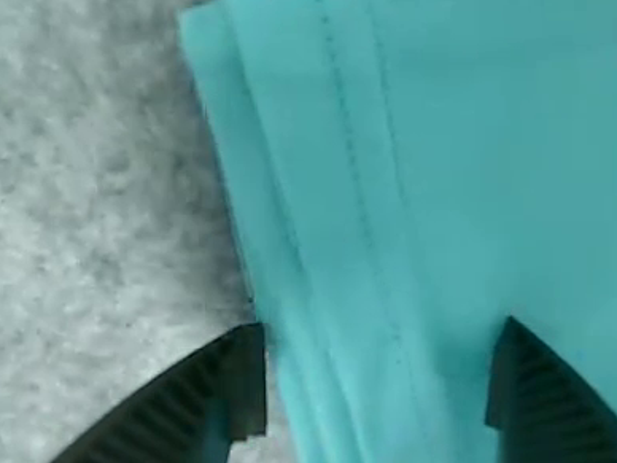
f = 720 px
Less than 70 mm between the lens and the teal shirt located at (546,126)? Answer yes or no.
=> no
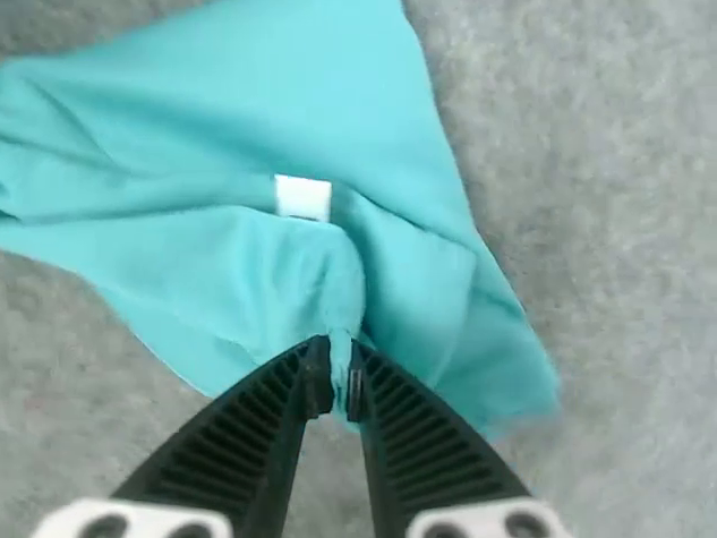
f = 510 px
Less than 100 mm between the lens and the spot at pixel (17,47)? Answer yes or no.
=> no
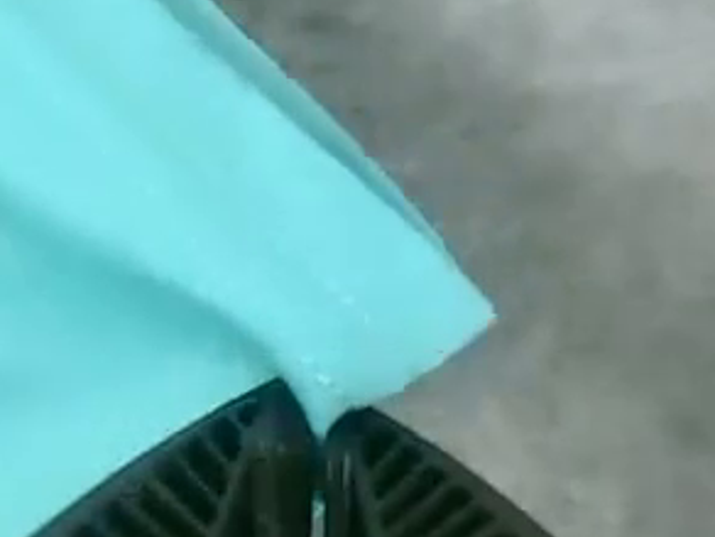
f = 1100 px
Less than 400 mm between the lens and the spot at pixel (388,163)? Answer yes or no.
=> yes
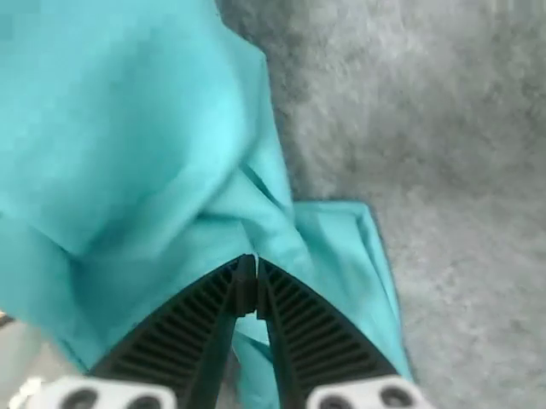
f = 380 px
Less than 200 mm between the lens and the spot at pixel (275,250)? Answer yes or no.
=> yes
